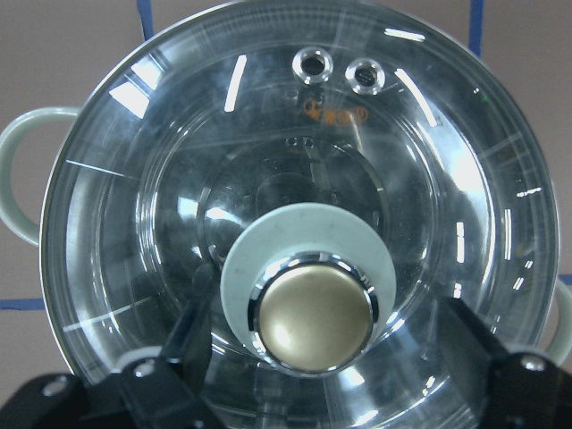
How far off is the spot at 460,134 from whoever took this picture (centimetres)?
Approx. 18.8 centimetres

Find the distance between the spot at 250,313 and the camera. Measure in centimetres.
Approx. 14.1 centimetres

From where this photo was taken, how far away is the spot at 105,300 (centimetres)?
Approx. 20.3 centimetres

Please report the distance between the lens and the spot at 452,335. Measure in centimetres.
Approx. 13.2 centimetres

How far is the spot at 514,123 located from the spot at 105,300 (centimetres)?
Approx. 20.3 centimetres

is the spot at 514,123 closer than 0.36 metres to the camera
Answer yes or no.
Yes

